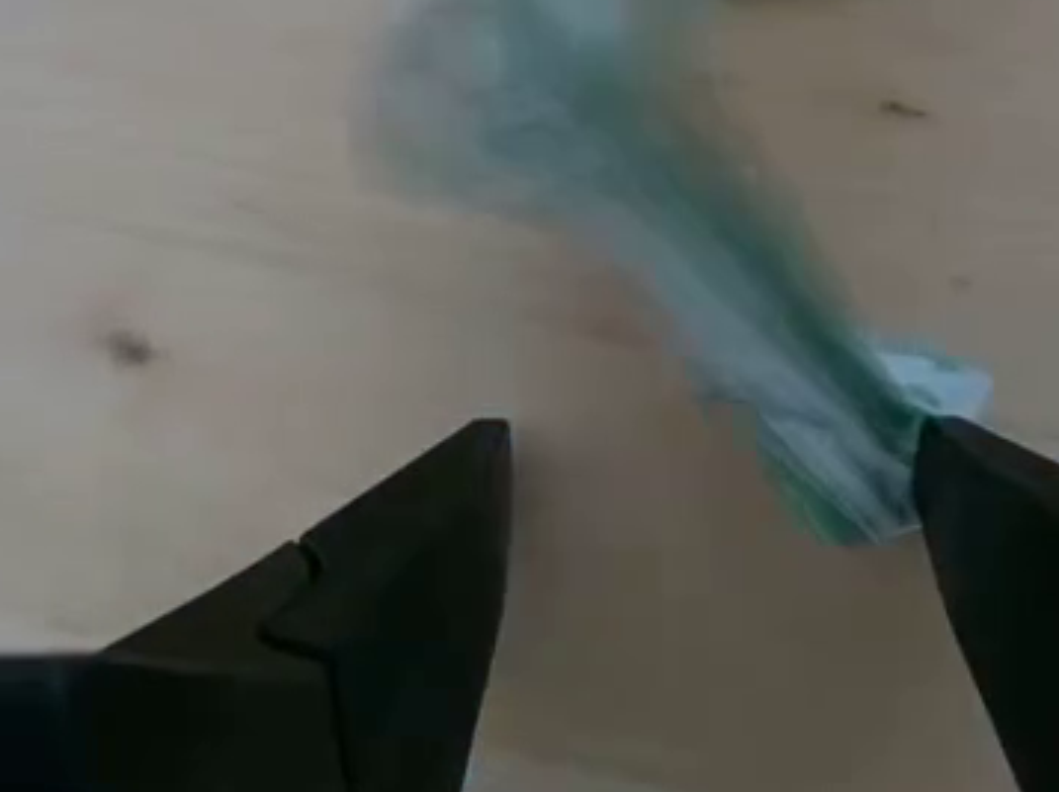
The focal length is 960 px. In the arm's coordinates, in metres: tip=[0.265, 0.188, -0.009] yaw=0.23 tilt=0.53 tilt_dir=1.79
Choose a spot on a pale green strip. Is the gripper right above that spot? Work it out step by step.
Pale green strip: pixel (645, 244)
Going straight down, the gripper lands at: (709, 450)
Error right in the image ≈ -0.007 m
Error up in the image ≈ 0.024 m
Image right, in the arm's axes = (cos(yaw), sin(yaw)) = (cos(0.23), sin(0.23)) = (0.974, 0.228)
Image up, in the arm's axes = (-sin(yaw), cos(yaw)) = (-0.228, 0.974)
Move = error right · image right + error up · image up = -0.007 · (0.974, 0.228) + 0.024 · (-0.228, 0.974) = (-0.012, 0.022) m
Goal = tip + move = (0.265, 0.188) + (-0.012, 0.022) = (0.253, 0.210) m
Length of the move = √((-0.012)² + 0.022²) = 0.025 m
Lined up (within 0.02 m)? 0.025 ≥ 0.02, so no
